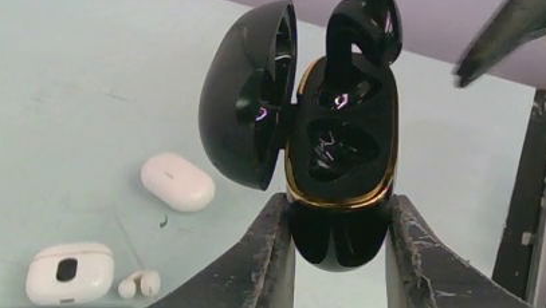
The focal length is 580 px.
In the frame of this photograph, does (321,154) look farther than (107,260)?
No

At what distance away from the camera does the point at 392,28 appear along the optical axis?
0.127m

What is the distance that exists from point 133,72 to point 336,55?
52.7cm

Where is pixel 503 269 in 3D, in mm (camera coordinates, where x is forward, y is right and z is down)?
(439, 183, 92)

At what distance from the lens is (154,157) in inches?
19.49

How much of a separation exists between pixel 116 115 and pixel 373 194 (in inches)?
19.42

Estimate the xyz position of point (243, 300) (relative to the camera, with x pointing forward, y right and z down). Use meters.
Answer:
(0.083, -0.004, 0.021)

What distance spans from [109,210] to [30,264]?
0.068 metres

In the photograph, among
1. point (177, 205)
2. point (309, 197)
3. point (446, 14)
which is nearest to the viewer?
point (309, 197)

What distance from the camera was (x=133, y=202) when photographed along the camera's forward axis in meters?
0.486

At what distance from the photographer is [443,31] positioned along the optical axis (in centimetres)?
70.7

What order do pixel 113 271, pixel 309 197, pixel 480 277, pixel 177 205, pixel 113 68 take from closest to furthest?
pixel 480 277 → pixel 309 197 → pixel 113 271 → pixel 177 205 → pixel 113 68

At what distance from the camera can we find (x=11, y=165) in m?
0.517

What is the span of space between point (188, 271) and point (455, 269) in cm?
35.9

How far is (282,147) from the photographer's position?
118 millimetres

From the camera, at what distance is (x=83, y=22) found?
27.90 inches

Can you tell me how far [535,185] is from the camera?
0.515 metres

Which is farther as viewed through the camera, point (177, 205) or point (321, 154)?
point (177, 205)

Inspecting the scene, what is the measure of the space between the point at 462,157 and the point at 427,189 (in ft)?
0.209

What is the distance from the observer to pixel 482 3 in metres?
0.663

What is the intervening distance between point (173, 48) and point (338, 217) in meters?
0.589

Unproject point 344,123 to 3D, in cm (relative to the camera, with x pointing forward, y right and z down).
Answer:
(12.2, 1.5, -0.6)

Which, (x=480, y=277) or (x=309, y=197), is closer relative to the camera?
(x=480, y=277)
